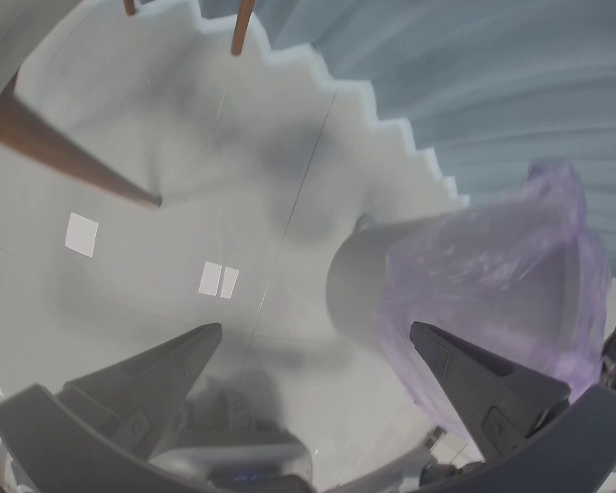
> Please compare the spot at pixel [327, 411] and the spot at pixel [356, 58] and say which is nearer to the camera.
The spot at pixel [356, 58].
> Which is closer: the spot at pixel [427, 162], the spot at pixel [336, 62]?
The spot at pixel [336, 62].
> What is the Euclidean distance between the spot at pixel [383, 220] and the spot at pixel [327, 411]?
775 mm.
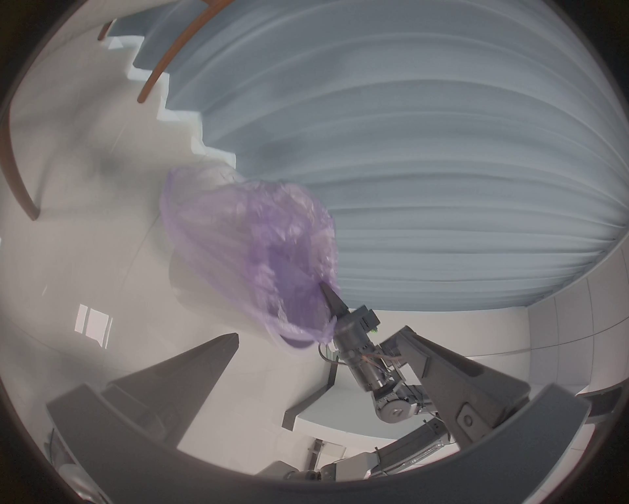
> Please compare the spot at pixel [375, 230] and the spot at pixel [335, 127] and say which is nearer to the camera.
The spot at pixel [335, 127].
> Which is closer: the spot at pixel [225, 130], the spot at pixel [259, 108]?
The spot at pixel [259, 108].
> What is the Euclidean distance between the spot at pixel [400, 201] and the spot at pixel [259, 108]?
538 mm.
